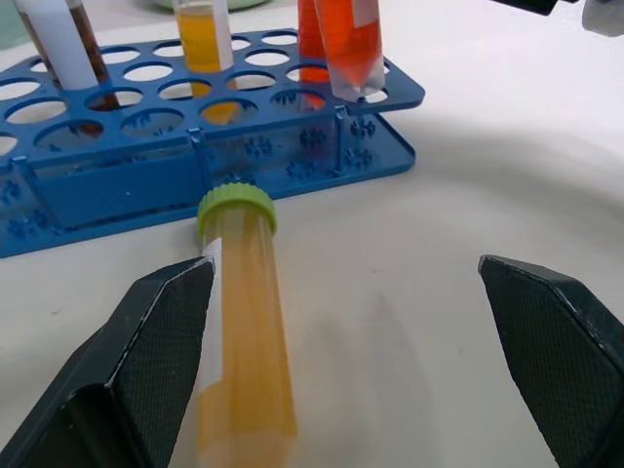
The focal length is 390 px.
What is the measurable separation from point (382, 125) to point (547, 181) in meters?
0.104

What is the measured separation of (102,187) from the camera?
0.178 metres

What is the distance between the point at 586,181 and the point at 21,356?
0.927 feet

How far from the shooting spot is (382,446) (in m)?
0.121

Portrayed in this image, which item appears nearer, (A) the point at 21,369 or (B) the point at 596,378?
(B) the point at 596,378

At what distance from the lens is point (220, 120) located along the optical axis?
7.38 inches

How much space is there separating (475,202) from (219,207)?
0.438ft

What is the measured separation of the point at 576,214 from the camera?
19.6cm

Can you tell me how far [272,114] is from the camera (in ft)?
0.602

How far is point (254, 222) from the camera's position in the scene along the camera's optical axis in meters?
0.153

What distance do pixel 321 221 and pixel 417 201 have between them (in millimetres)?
54

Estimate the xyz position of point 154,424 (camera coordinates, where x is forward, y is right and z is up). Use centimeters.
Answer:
(6.6, -2.7, -3.2)

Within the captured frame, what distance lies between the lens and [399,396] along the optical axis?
132mm

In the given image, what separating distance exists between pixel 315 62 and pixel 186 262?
0.179 metres

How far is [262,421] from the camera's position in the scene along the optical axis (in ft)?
0.340

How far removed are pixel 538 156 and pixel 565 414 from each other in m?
0.205

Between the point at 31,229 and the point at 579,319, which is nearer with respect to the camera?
the point at 579,319

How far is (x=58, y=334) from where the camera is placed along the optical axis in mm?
150

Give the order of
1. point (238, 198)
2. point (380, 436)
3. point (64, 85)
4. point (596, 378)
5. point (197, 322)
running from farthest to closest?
1. point (64, 85)
2. point (238, 198)
3. point (380, 436)
4. point (197, 322)
5. point (596, 378)

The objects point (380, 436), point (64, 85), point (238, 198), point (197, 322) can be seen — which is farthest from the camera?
point (64, 85)

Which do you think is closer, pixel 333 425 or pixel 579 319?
pixel 579 319

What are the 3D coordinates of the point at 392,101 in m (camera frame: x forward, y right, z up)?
(0.194, 0.040, 0.067)

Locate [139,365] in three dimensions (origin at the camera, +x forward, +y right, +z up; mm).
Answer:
(63, -28, -21)
